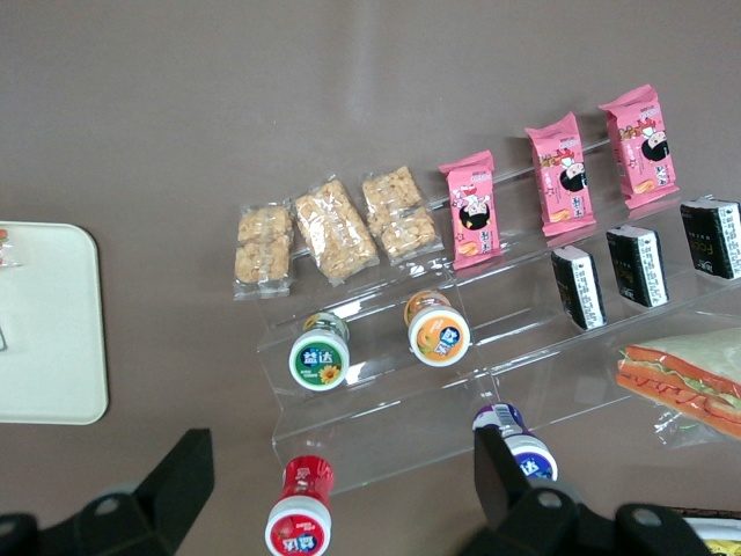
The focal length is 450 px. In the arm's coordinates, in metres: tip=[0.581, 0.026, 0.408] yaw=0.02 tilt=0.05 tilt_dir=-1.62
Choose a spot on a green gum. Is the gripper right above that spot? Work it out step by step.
Green gum: at (318, 358)
Going straight down, the gripper lands at: (369, 269)
Offset right in the picture ≈ -0.046 m
Offset up in the picture ≈ -0.063 m
Picture right, in the arm's axes = (cos(yaw), sin(yaw)) = (cos(0.02), sin(0.02)) = (1.000, 0.020)
Picture up, in the arm's axes = (-sin(yaw), cos(yaw)) = (-0.020, 1.000)
Move = offset right × picture right + offset up × picture up = -0.046 × (1.000, 0.020) + (-0.063) × (-0.020, 1.000) = (-0.045, -0.064) m
Goal = tip + move = (0.581, 0.026) + (-0.045, -0.064) = (0.536, -0.038) m
Distance to move = √((-0.045)² + (-0.064)²) = 0.078 m
Lined up (within 0.02 m)? 0.078 ≥ 0.02, so no
